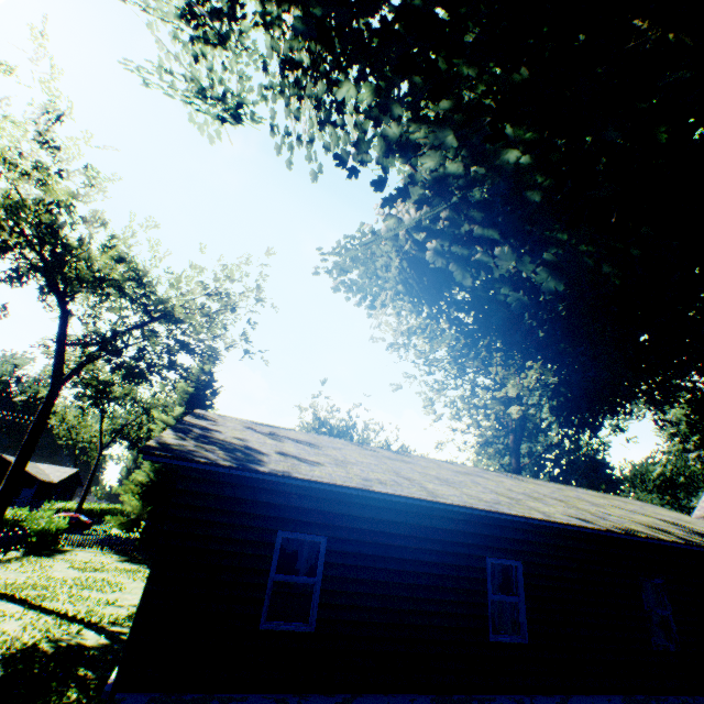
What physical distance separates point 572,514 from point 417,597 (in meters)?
4.76

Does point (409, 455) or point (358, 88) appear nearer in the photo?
point (358, 88)

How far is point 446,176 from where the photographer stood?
14.1 feet

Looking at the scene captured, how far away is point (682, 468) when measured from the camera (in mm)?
58875

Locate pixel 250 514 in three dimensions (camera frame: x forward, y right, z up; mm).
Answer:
(6988, -2020, -3221)

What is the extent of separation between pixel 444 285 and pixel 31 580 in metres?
21.5

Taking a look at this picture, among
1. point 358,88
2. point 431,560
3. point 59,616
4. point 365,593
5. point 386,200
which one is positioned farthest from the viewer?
point 59,616

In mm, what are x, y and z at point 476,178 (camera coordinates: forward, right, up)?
(4176, 1481, 2055)

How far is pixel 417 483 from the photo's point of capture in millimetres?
8320

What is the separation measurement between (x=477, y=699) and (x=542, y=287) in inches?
332

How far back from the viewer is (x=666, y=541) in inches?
348

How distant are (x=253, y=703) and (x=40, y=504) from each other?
2305 inches

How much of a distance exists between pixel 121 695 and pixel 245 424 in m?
6.78

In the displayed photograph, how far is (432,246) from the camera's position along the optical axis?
8.60 m

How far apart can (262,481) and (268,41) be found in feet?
33.5

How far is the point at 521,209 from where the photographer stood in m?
5.14

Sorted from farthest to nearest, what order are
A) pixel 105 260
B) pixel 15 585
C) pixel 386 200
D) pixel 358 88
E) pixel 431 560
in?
1. pixel 105 260
2. pixel 15 585
3. pixel 431 560
4. pixel 358 88
5. pixel 386 200

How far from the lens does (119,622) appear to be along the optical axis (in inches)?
468

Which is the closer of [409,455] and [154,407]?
[409,455]

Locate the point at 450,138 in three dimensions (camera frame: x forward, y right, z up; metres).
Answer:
(4.00, 1.12, 2.43)

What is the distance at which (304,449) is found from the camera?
931 cm

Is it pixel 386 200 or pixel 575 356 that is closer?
pixel 386 200

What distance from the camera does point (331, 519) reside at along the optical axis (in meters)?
7.47
